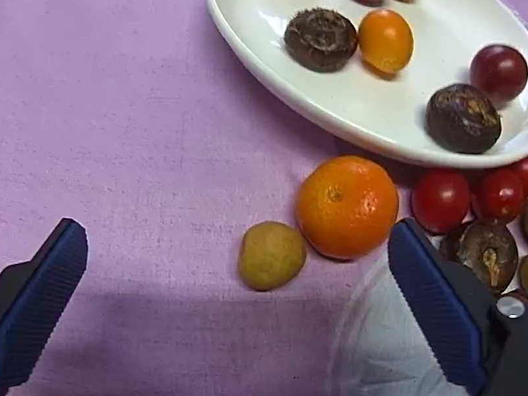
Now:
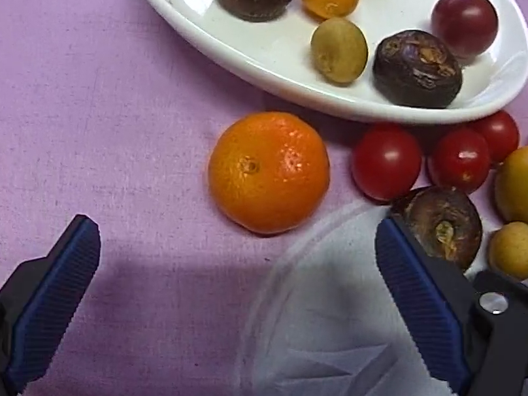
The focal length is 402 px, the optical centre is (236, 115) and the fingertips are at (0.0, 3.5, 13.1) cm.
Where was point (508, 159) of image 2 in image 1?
out of view
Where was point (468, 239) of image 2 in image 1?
[507, 262]
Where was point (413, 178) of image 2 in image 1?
[463, 213]
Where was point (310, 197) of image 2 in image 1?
[381, 230]
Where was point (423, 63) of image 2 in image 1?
[470, 113]
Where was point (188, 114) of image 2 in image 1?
[273, 159]
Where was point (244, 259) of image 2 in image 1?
[329, 285]
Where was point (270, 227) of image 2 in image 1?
[349, 257]
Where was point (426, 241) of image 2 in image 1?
[476, 265]
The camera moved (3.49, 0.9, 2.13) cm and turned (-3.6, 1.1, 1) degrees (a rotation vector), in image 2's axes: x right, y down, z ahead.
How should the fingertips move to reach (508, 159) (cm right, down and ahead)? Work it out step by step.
Match in image 1: out of view, so can't triangulate
Estimated depth ~ 15.6 cm
Right of the camera ~ 12.7 cm
Down from the camera ~ 2.1 cm
Offset = (right, down, depth) - fingertips = (12.7, 2.1, 15.6) - (0.0, 3.5, 13.1) = (12.7, -1.4, 2.5) cm
Between the fingers? no
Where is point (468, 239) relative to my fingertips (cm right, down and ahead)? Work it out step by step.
Match in image 1: (507, 262)
Lens distortion: too large to triangulate
Estimated depth ~ 13.2 cm
Right of the camera ~ 9.0 cm
Down from the camera ~ 4.8 cm
Offset = (right, down, depth) - fingertips = (9.0, 4.8, 13.2) - (0.0, 3.5, 13.1) = (9.0, 1.3, 0.1) cm
Between the fingers? no
